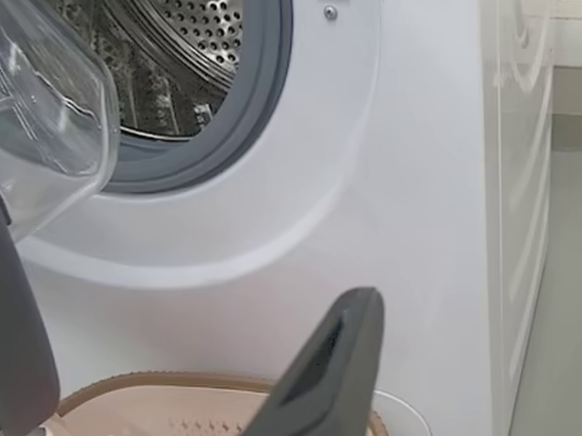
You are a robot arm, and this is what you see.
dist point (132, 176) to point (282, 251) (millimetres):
128
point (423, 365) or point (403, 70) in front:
point (403, 70)
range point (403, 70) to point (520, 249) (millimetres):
250
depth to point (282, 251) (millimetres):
542
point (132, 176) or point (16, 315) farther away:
point (132, 176)
